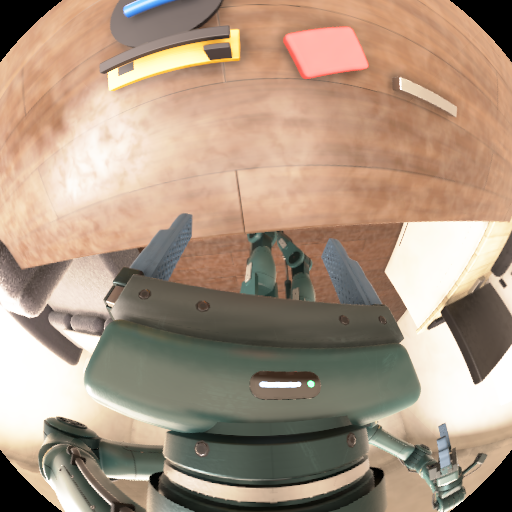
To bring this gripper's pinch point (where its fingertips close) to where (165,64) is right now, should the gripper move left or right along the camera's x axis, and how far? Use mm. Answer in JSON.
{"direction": "left", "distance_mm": 126}

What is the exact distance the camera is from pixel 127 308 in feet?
0.17

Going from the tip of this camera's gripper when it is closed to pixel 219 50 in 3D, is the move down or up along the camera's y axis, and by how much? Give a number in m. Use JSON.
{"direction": "up", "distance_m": 0.214}

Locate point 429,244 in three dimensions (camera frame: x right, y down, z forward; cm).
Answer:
(139.1, -9.2, 110.9)

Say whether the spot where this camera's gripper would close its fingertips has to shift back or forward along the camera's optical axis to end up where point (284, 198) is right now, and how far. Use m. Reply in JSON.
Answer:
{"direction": "forward", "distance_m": 0.162}

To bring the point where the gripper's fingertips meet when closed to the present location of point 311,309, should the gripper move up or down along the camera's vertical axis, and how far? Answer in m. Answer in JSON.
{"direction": "down", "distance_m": 0.035}

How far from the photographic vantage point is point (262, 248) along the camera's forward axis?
2.516 ft

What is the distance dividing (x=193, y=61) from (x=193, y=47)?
0.94 inches

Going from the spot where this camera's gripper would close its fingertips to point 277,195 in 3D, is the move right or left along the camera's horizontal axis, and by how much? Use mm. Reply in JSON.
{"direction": "right", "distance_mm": 32}

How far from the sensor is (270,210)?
12.89 inches

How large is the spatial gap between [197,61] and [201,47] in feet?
0.08

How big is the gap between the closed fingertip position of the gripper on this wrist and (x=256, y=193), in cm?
17.7

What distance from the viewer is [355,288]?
10.4 centimetres

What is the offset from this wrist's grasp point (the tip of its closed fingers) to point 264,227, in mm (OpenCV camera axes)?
(11, -36, 197)

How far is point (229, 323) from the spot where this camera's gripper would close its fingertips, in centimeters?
10.4

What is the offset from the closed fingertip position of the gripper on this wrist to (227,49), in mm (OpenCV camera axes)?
(-36, -214, -27)

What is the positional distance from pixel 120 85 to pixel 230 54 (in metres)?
0.17

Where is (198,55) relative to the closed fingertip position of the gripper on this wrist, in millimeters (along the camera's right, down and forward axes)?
(-79, -247, -5)

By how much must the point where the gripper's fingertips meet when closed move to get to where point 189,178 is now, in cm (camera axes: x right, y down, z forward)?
(-11.0, -10.8, 12.8)

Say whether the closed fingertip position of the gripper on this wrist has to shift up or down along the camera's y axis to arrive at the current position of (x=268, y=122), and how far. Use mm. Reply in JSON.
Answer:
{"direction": "up", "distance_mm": 176}
